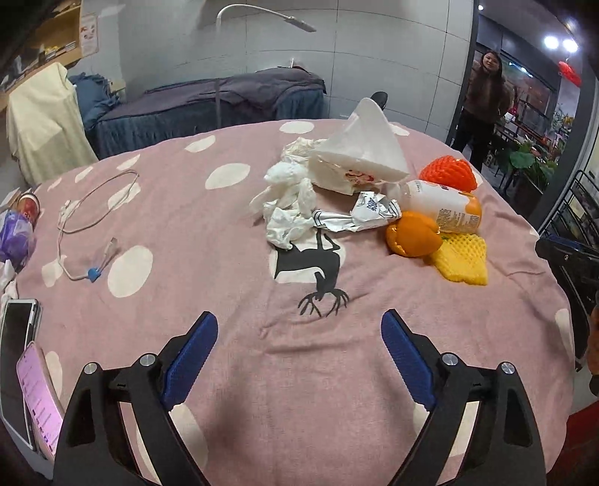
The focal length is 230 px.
> From where the camera stands, is the spot at pixel (241, 418) or the crushed wrapper located at (359, 214) closer?
spot at pixel (241, 418)
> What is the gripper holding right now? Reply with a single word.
Nothing
> Is the spot at pixel (179, 141) more in the foreground than the pink spotted cloth located at (231, 268)? True or false?
false
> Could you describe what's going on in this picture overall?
Two dark gripper fingers with blue pads reach over a surface covered in a pink cloth with pale spots, where crumpled tissues, a bottle on its side and some orange and yellow items are piled together. Phones and a looped pale cable lie on the left side of the cloth. Behind it are a dark-covered bed or couch against a tiled wall and a person standing near a doorway on the right.
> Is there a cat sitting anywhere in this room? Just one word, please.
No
